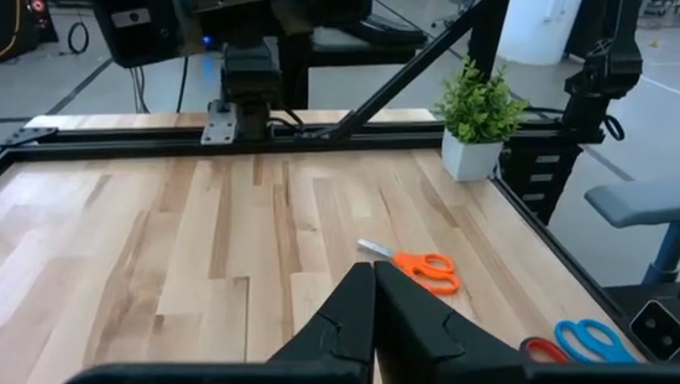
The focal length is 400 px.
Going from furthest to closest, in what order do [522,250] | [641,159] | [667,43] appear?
[667,43], [641,159], [522,250]

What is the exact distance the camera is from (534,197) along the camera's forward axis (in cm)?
79.4

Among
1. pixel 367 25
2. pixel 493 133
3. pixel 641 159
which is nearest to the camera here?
pixel 493 133

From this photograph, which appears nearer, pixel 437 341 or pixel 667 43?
pixel 437 341

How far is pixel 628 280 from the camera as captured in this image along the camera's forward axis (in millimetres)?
1667

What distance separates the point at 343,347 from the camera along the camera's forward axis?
61 millimetres

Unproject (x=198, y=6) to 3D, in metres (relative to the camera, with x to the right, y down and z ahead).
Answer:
(-0.098, -0.127, 0.278)

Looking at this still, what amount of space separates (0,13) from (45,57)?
46.8 cm

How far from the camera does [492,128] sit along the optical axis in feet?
1.847

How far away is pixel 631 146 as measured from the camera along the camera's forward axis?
9.134 feet

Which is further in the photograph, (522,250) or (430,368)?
(522,250)

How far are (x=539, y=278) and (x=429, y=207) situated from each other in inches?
6.56

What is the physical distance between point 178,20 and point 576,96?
714 mm

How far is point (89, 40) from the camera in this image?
4482 millimetres

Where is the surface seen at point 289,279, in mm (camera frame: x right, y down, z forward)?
(-54, 95, 431)

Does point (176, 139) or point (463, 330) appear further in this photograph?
point (176, 139)

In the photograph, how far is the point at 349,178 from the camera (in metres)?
0.613

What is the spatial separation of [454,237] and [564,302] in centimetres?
14.0

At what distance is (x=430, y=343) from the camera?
63 millimetres

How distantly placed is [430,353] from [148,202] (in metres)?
0.551

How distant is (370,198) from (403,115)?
11.90 inches

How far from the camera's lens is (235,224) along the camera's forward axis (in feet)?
1.661

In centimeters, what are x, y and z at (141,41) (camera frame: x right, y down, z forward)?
(-13.7, -10.4, 27.8)
